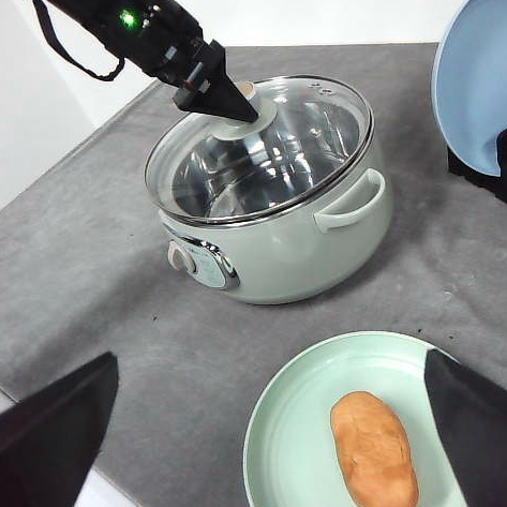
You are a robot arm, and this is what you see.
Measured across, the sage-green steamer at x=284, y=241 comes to 22 centimeters.
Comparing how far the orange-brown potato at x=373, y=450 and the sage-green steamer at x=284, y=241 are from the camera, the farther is the sage-green steamer.
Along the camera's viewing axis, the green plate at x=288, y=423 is 42 centimeters out.
